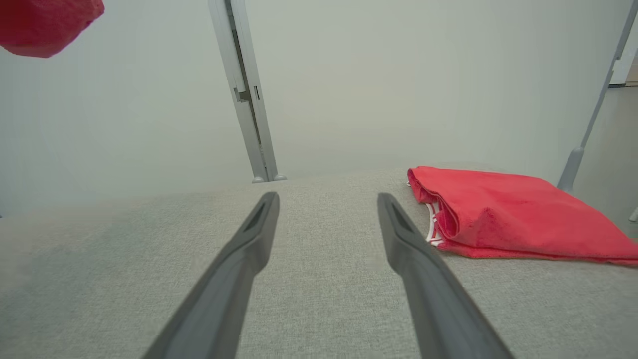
distant one of point (x=250, y=13), point (x=384, y=297) - Point (x=250, y=13).
distance from camera to point (x=208, y=87) - 63.7 centimetres.
depth at point (x=362, y=179) - 42.4 centimetres.
point (x=250, y=13) distance from point (x=384, y=297) - 64.0 centimetres.
point (x=407, y=102) camera distance - 67.3 centimetres.
